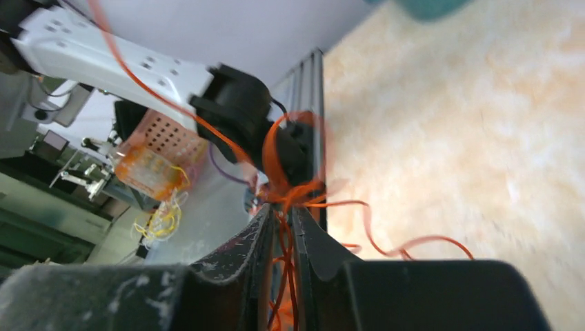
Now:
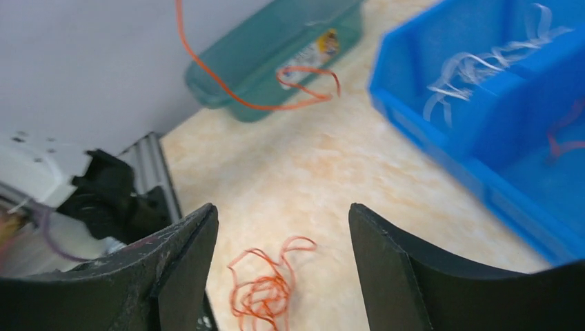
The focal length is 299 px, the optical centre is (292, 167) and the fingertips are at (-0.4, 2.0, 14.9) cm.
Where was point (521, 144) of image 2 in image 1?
out of view
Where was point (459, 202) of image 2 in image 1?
out of view
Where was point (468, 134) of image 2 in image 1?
out of view
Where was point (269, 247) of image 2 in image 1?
[420, 216]
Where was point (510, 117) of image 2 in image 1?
out of view
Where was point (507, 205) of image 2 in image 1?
out of view
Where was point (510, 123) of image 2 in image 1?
out of view
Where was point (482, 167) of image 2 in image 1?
out of view
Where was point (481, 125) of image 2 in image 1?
out of view
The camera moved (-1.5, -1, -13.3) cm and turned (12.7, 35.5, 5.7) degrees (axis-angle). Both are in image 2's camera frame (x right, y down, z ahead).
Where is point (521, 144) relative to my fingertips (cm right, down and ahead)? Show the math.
Same point in image 1: out of view, so can't triangulate
Depth by eye: about 28.7 cm
Right of the camera: about 22.3 cm
Down from the camera: about -2.3 cm
From the fingertips = (right, down, depth) - fingertips = (22.3, -2.3, 28.7) - (-0.4, 2.0, 14.9) = (22.7, -4.3, 13.8) cm
Between the fingers? no
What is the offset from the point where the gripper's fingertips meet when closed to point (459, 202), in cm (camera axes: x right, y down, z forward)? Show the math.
Same point in image 1: out of view, so can't triangulate
Depth by eye: about 30.6 cm
Right of the camera: about 17.3 cm
Down from the camera: about 3.6 cm
From the fingertips = (right, down, depth) - fingertips = (17.3, 3.6, 30.6) - (-0.4, 2.0, 14.9) = (17.7, 1.6, 15.7) cm
Between the fingers? no
